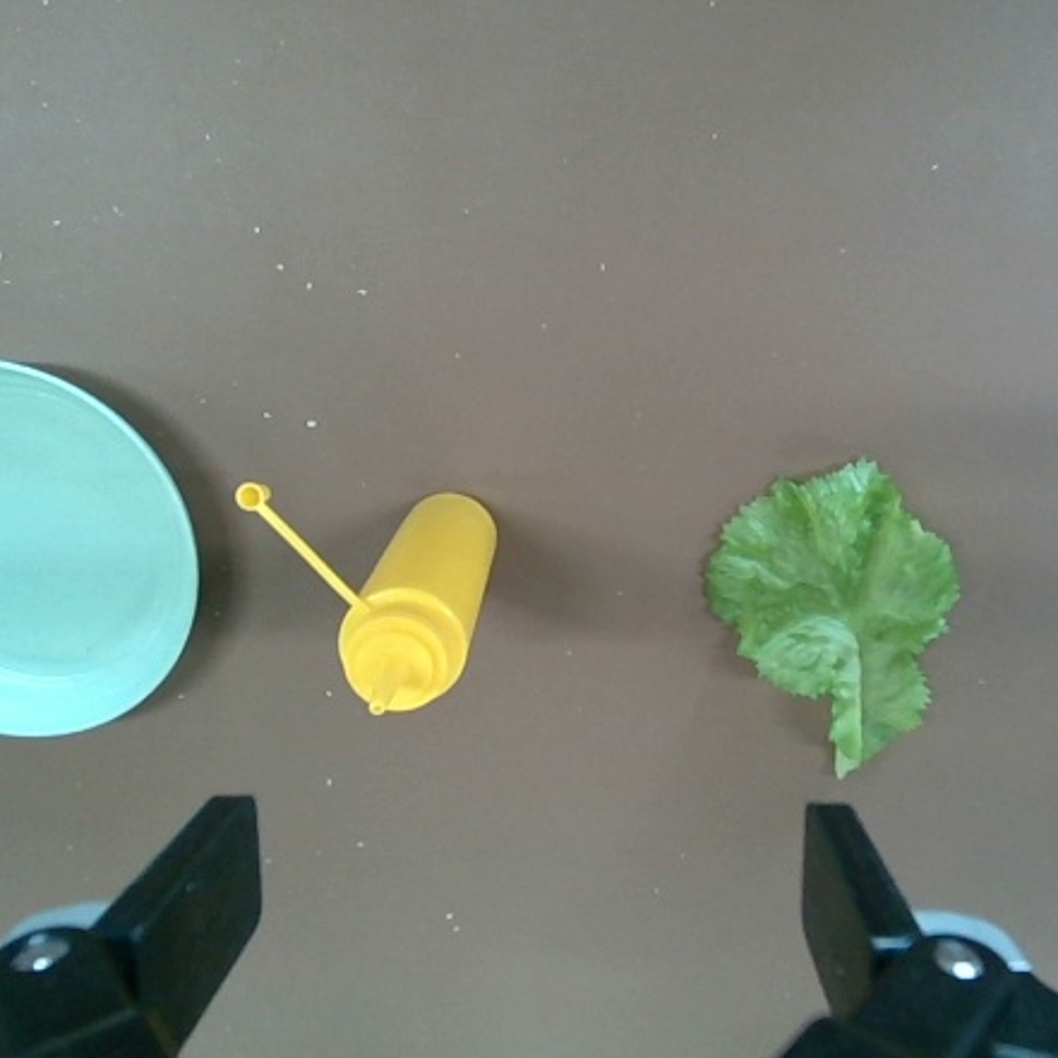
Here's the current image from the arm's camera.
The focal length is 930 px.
(1) Sweeping across the picture rightward, which of the green lettuce leaf or the yellow bottle @ (x=406, y=632) gets touched last?
Solution: the green lettuce leaf
(2) To slide the green lettuce leaf away from the centre of the photo, which side of it should I push, right or left?
Solution: left
(3) From the camera's own point of view, is the mint green plate @ (x=15, y=576) toward its right or left?
Solution: left
